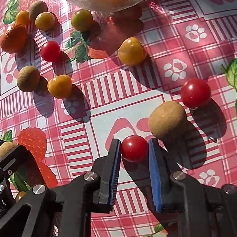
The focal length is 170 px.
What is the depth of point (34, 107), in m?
0.157
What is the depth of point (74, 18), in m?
0.140
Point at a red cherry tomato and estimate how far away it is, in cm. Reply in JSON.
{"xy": [134, 148], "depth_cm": 10.9}
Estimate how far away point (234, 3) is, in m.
0.130
